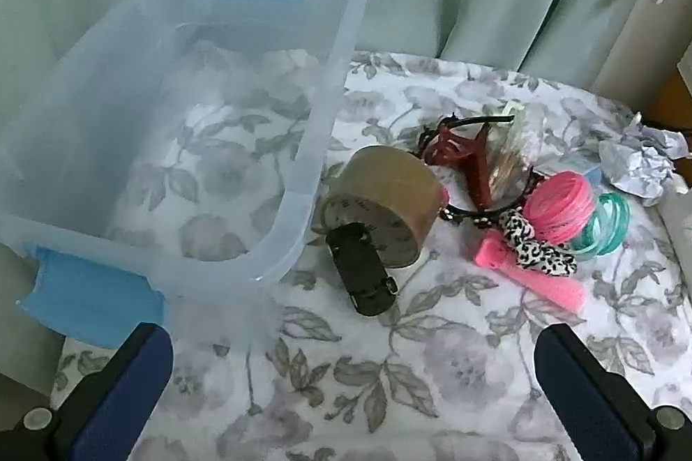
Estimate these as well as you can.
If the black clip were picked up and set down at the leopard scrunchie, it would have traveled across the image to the right.
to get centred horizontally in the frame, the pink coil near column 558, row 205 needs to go left.
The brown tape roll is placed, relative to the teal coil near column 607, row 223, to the left in this shot.
